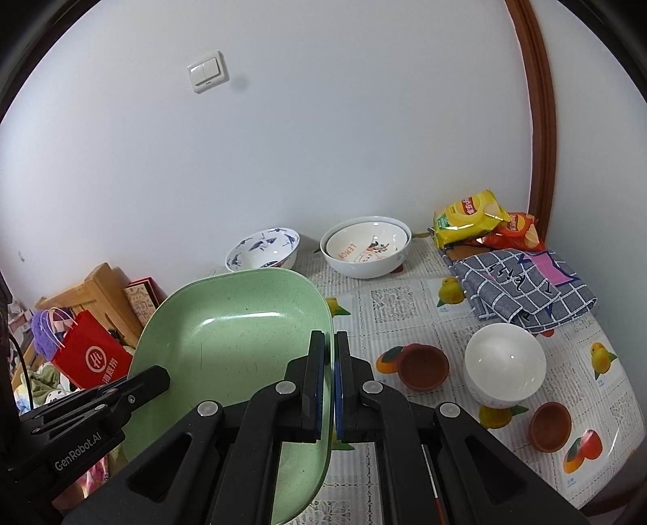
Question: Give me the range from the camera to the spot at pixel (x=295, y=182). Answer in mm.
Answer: 551 millimeters

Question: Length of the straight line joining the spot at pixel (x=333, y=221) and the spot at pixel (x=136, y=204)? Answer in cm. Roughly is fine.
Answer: 59 centimeters

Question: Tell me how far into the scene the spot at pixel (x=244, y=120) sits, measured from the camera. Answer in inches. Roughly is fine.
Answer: 18 inches

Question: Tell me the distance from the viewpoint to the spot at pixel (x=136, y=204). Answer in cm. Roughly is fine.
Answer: 56 centimeters

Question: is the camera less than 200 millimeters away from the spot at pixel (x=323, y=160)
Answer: No

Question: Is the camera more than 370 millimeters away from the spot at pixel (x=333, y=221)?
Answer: Yes

